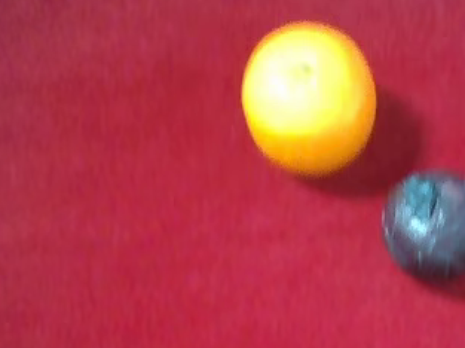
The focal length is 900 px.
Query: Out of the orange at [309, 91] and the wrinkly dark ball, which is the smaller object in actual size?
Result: wrinkly dark ball
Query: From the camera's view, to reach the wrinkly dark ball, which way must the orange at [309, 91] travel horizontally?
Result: right
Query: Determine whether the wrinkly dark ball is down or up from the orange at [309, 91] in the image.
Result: down
